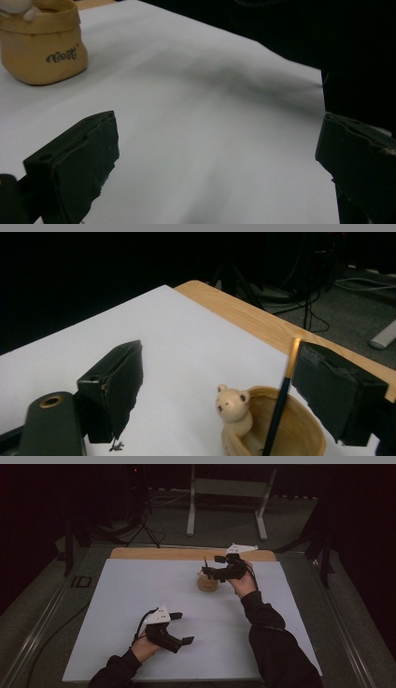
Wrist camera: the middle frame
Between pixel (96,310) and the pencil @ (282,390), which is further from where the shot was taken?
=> pixel (96,310)
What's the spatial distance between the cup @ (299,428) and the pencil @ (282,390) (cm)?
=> 9.0 cm
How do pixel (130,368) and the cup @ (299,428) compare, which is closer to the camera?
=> pixel (130,368)
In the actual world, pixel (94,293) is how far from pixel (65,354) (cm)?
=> 78.4 cm
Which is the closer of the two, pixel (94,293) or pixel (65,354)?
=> pixel (65,354)
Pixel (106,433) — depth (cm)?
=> 6.5 cm
